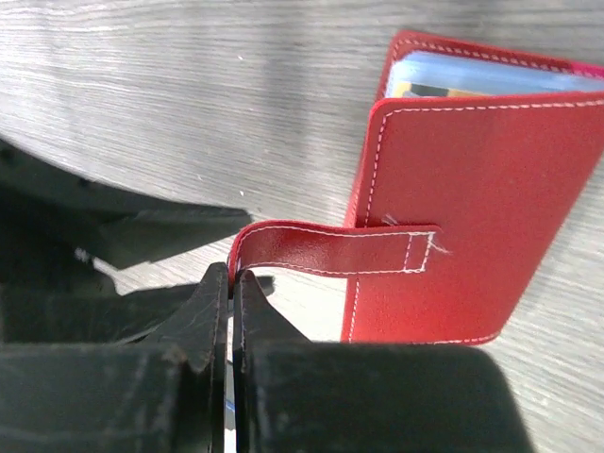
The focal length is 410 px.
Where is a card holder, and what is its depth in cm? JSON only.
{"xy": [476, 164], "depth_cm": 12.5}
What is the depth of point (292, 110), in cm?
20.1
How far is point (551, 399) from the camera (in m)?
0.188
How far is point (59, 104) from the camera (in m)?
0.331
